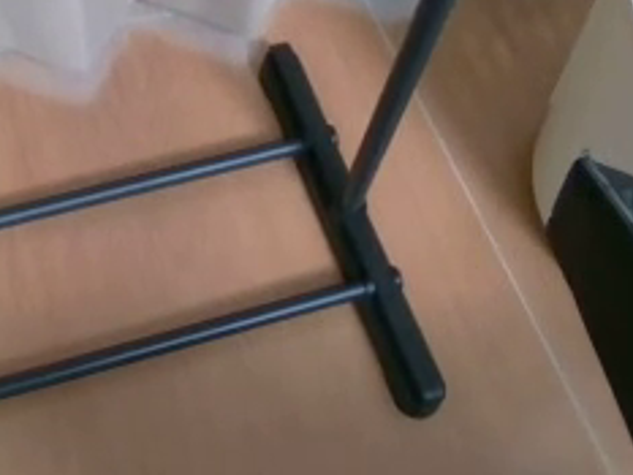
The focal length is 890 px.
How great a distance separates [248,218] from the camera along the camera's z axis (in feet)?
3.03

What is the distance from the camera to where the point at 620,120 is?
762mm

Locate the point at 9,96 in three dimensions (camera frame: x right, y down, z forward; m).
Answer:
(-0.348, -0.160, 0.962)

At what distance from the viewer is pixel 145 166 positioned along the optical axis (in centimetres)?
94.2

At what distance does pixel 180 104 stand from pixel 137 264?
8.30 inches

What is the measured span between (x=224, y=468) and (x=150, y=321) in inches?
6.23

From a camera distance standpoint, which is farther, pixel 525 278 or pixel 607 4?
pixel 525 278

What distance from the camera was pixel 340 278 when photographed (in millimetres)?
906

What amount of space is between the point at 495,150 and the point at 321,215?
0.716 feet

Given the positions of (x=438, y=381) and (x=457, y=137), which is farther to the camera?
(x=457, y=137)

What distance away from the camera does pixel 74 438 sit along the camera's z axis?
2.568ft

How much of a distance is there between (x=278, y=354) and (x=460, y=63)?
43.2 centimetres

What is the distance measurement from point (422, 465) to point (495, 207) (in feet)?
0.98

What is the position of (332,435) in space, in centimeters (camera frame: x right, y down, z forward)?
(1.0, 18.2, 82.4)

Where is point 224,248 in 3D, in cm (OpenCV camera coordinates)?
(-9.8, 1.2, 90.3)

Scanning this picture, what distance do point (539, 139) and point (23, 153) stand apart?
545 millimetres

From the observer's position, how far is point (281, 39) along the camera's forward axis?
104.9 cm

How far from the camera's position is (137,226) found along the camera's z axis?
2.954 ft

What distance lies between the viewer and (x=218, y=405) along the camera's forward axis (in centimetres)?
82.1

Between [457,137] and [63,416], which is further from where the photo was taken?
[457,137]

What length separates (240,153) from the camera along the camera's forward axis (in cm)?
94.2
